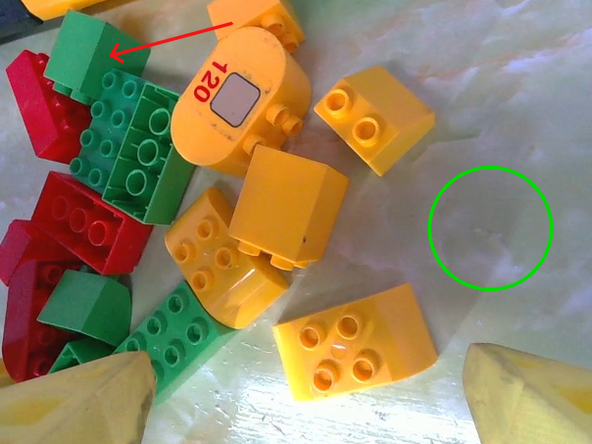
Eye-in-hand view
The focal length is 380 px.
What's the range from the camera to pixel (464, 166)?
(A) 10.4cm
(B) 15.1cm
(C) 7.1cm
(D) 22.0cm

B

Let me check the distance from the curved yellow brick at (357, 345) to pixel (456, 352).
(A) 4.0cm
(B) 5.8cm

A

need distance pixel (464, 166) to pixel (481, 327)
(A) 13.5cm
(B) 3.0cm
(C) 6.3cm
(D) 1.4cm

C

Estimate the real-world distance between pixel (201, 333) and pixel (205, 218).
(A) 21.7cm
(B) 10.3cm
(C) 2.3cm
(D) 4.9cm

D

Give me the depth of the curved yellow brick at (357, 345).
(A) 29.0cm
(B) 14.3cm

B

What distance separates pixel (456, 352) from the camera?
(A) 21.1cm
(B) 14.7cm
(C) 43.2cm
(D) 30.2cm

B

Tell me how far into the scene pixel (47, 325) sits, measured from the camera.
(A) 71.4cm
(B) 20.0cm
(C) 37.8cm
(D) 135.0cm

B

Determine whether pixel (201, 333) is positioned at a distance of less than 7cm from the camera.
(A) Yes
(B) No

B

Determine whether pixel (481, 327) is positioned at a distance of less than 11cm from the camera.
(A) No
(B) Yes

A

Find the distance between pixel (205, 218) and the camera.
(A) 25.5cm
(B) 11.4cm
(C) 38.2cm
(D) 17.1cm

D

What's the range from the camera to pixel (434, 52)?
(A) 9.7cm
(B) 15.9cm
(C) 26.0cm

B

